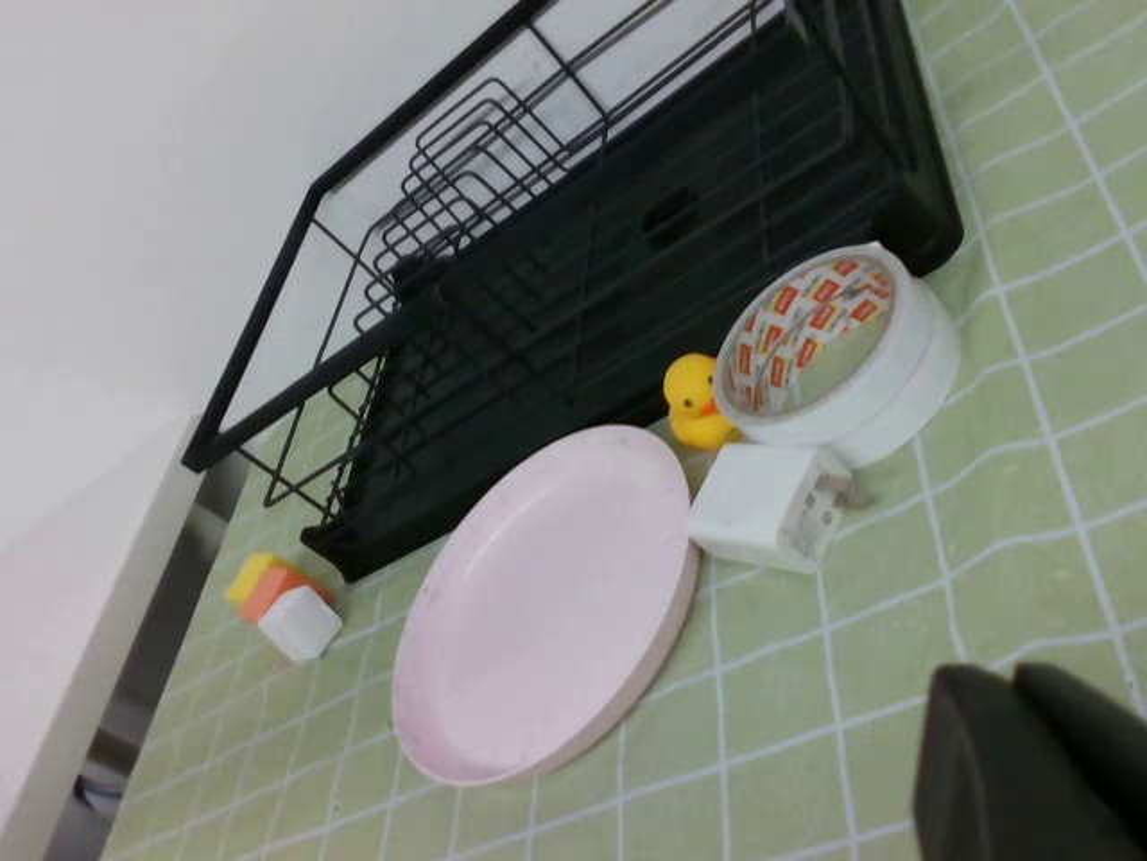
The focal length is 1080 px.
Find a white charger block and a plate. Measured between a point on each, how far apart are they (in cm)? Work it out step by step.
White charger block: at (766, 510), depth ~ 40.3 cm
Plate: at (551, 605), depth ~ 49.5 cm
Offset in the image plane ~ 9.5 cm
Depth offset = 49.5 - 40.3 = 9.2 cm
Total distance = sqrt(offset in the image plane**2 + depth offset**2) = sqrt(9.5**2 + 9.2**2) = 13.2 cm
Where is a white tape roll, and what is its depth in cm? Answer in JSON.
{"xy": [818, 336], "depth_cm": 48.2}
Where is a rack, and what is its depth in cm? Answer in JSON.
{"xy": [576, 237], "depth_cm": 66.6}
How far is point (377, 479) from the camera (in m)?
0.672
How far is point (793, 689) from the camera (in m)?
0.384
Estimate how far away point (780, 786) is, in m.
0.366
